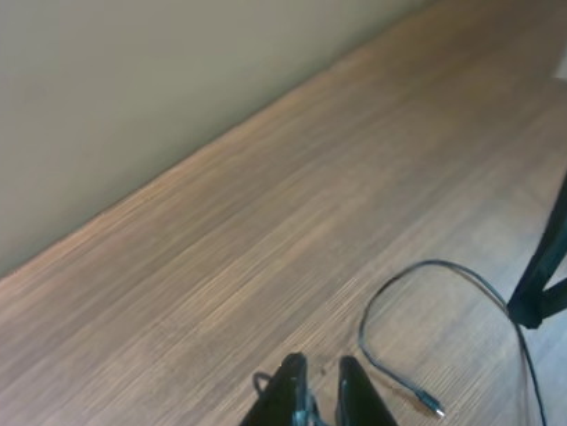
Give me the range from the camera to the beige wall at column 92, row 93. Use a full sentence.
Seen from the camera, the beige wall at column 92, row 93 lies at a depth of 0.408 m.
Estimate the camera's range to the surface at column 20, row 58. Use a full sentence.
The estimated depth of the surface at column 20, row 58 from the camera is 0.351 m.
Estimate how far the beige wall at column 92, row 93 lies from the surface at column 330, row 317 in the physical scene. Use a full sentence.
Measured point to point, the surface at column 330, row 317 and the beige wall at column 92, row 93 are 0.289 m apart.
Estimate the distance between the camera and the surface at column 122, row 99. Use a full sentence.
Relative to the camera, the surface at column 122, row 99 sits at a depth of 0.431 m.
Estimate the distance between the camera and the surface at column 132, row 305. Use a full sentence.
The surface at column 132, row 305 lies at roughly 0.426 m from the camera.
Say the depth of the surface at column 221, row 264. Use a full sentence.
The camera sees the surface at column 221, row 264 at a depth of 0.445 m.
